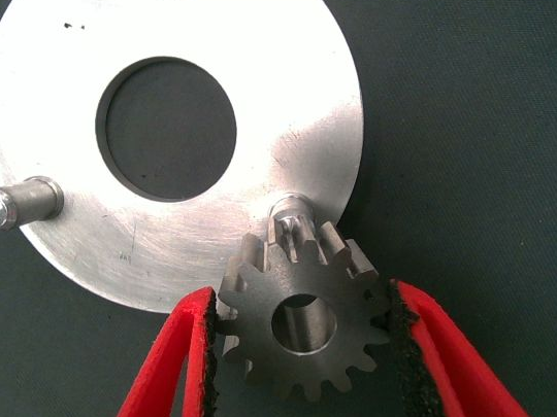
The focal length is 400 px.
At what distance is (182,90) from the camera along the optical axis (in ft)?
0.46

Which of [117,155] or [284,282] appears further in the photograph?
[117,155]

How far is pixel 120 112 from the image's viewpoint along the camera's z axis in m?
0.14

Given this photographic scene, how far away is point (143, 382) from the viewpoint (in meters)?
0.07

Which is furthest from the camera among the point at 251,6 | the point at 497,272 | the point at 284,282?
the point at 497,272

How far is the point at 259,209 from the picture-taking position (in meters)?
0.14

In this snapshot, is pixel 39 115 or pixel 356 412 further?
pixel 356 412

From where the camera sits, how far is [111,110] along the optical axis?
141mm

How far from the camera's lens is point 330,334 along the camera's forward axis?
0.294 feet

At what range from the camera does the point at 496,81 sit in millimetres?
136

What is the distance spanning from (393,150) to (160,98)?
0.277 ft

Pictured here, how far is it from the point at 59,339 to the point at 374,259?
0.425 ft

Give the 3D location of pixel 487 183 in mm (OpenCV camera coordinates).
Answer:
(74, -9, 143)

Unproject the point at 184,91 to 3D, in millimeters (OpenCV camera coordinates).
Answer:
(-33, -41, 139)

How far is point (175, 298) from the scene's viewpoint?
146 millimetres

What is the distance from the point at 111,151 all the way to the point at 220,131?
0.135ft

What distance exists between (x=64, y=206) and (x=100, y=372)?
0.07 m

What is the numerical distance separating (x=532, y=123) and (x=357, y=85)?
0.06 m

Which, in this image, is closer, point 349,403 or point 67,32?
point 67,32

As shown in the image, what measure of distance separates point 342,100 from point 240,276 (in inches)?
2.86

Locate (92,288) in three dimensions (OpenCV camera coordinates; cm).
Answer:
(-6.9, 3.0, 14.5)

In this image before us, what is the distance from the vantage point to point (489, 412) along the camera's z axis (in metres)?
0.07

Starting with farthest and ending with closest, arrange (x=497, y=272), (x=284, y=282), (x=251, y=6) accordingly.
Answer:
(x=497, y=272) > (x=251, y=6) > (x=284, y=282)
